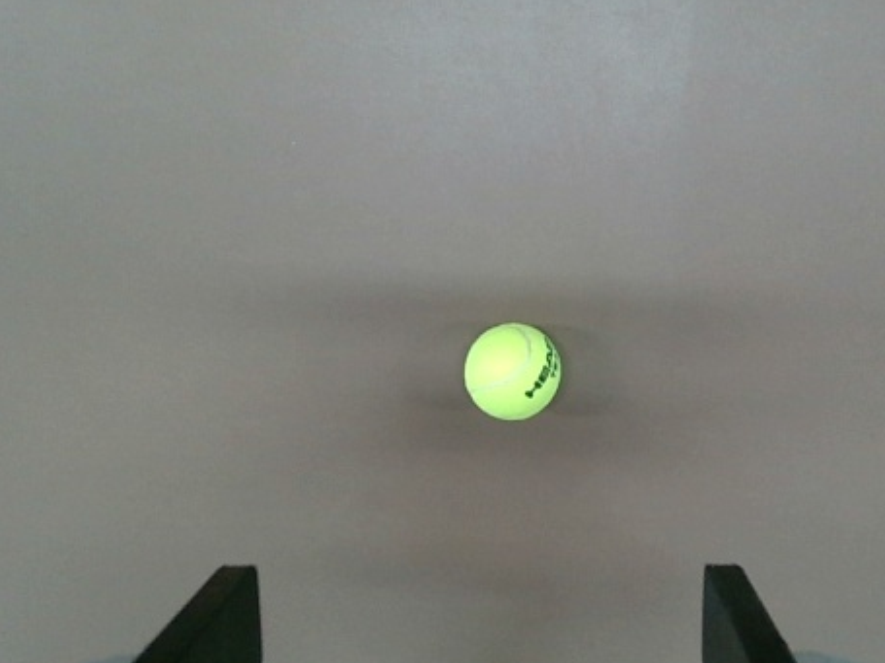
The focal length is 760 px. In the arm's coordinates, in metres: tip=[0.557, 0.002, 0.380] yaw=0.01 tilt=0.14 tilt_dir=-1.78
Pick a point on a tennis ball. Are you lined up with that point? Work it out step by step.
Tennis ball: pixel (514, 356)
Where the gripper would land: (532, 264)
Gap right in the image ≈ -0.010 m
Gap up in the image ≈ -0.049 m
Image right, in the arm's axes = (cos(yaw), sin(yaw)) = (cos(0.01), sin(0.01)) = (1.000, 0.010)
Image up, in the arm's axes = (-sin(yaw), cos(yaw)) = (-0.010, 1.000)
Move = gap right × image right + gap up × image up = -0.010 × (1.000, 0.010) + (-0.049) × (-0.010, 1.000) = (-0.010, -0.049) m
New position = tip + move = (0.557, 0.002) + (-0.010, -0.049) = (0.547, -0.047) m
Distance to move = √((-0.010)² + (-0.049)²) = 0.050 m
Lined up (within 0.02 m)? 0.050 ≥ 0.02, so no
